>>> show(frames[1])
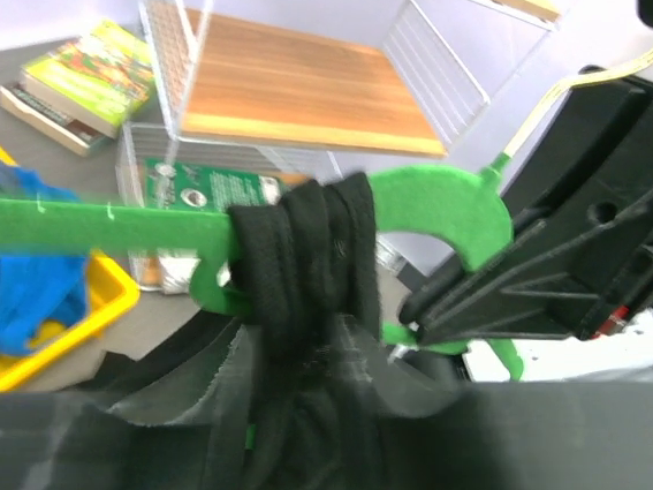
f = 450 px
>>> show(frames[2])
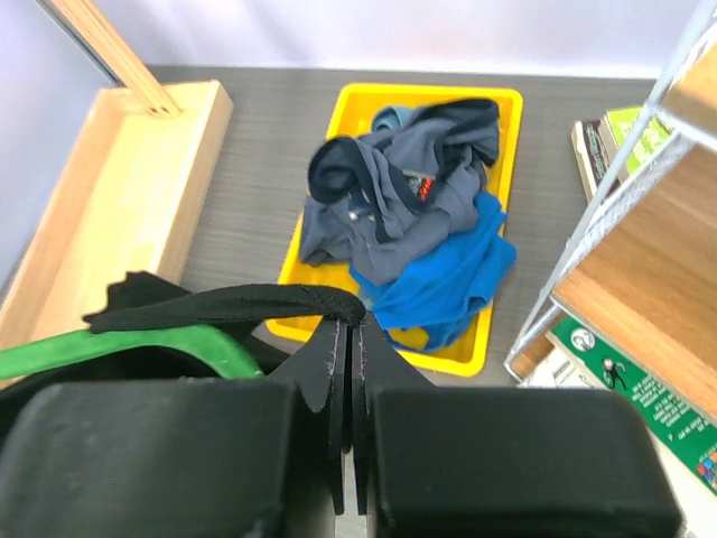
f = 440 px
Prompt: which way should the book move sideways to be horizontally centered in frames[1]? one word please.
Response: right

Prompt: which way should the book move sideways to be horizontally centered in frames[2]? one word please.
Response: left

